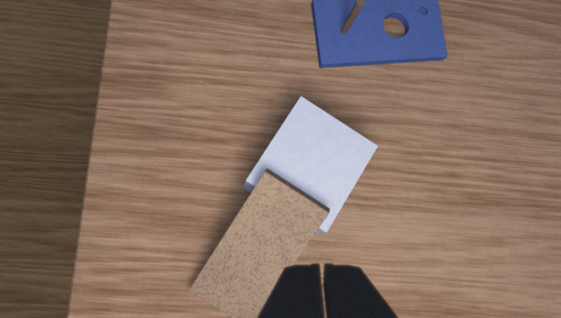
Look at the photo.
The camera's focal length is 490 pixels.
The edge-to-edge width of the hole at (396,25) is 2.7 cm.
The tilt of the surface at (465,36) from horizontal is 0°.
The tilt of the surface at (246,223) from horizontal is 28°.
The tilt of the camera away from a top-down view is 12°.
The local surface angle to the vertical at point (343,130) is 90°.
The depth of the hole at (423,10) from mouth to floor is 0.4 cm.
